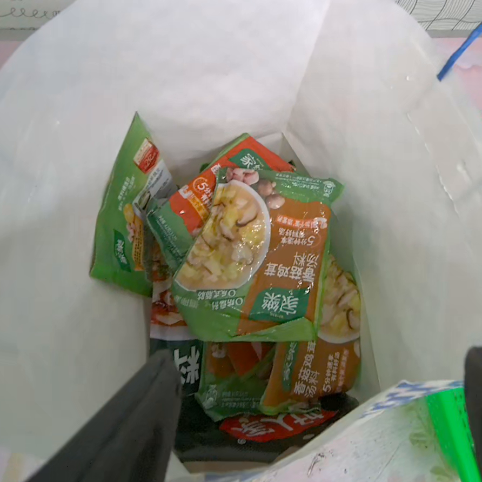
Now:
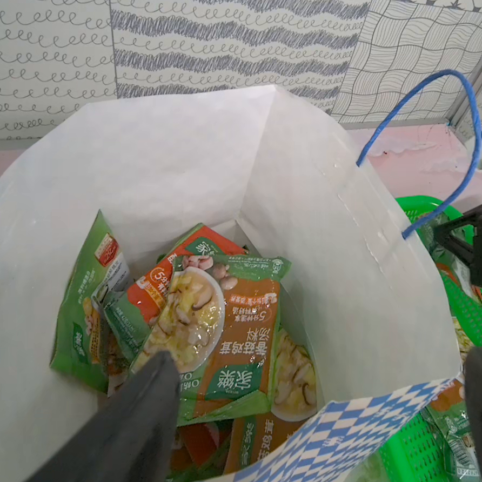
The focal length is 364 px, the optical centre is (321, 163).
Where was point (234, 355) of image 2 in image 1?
[280, 278]
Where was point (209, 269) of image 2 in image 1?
[254, 185]
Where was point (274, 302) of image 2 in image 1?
[323, 228]
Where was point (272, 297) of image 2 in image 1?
[322, 222]
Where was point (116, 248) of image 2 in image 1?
[157, 155]
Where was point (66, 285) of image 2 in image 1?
[103, 192]
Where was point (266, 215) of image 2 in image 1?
[317, 131]
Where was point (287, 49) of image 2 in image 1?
out of view
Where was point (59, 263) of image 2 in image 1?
[93, 169]
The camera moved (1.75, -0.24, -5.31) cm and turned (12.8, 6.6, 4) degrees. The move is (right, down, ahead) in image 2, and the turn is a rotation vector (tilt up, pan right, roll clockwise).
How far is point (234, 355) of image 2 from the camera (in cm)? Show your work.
Match in image 1: (280, 278)
Lens distortion: small, but non-square pixels can throw off triangulation
Depth ≈ 32.0 cm
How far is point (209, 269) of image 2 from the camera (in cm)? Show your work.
Match in image 1: (254, 185)
Lens distortion: small, but non-square pixels can throw off triangulation
Depth ≈ 36.6 cm
